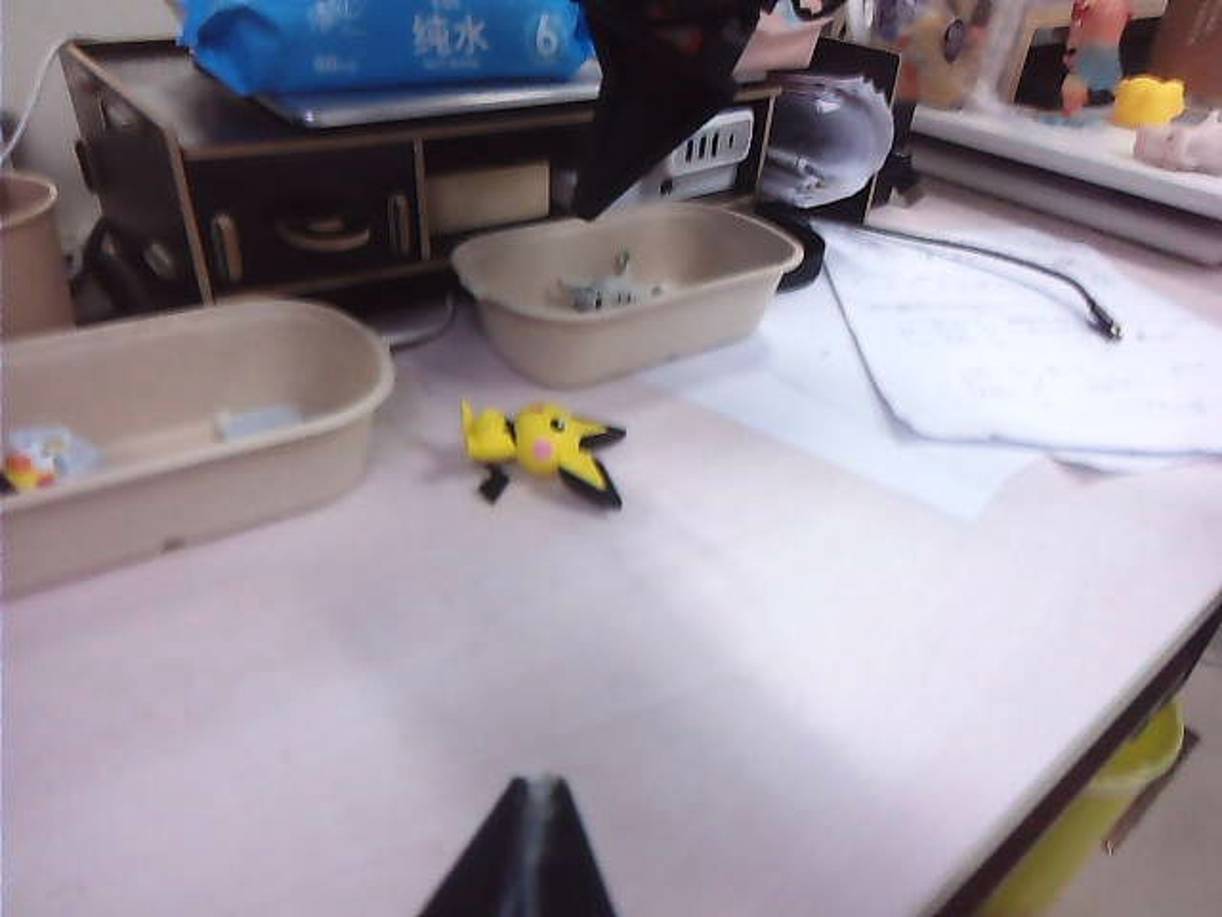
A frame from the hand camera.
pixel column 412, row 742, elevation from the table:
0.0 cm
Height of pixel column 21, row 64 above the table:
10.2 cm
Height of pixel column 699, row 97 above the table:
14.7 cm
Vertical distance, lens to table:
21.7 cm
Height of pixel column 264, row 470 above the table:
3.3 cm
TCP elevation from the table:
13.2 cm
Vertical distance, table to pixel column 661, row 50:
16.1 cm
